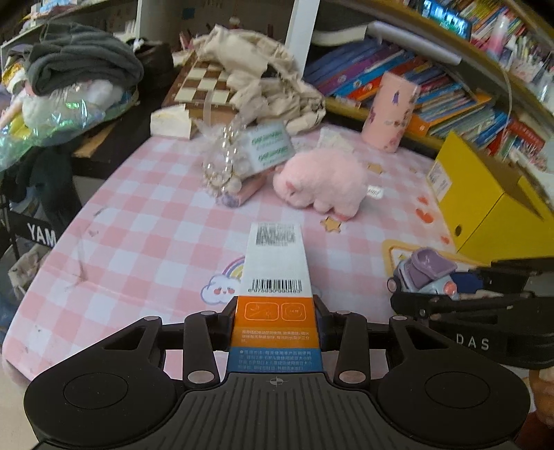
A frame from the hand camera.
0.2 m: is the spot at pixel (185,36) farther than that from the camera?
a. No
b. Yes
b
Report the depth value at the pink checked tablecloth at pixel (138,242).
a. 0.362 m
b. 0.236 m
b
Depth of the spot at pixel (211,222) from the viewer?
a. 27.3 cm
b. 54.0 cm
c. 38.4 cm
a
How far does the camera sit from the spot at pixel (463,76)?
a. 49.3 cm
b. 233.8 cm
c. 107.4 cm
a
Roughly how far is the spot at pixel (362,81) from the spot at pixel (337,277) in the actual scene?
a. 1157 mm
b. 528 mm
b
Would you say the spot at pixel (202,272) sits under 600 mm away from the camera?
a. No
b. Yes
b
